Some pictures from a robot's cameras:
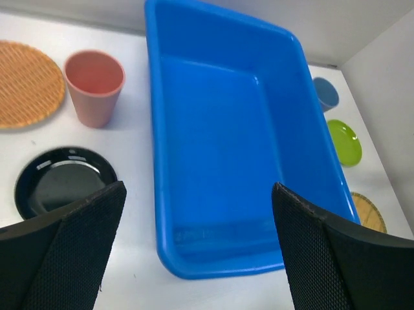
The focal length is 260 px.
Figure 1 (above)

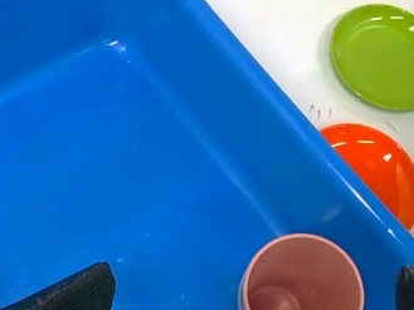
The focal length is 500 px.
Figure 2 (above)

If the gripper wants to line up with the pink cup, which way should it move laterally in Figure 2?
Right.
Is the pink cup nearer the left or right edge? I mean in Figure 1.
Left.
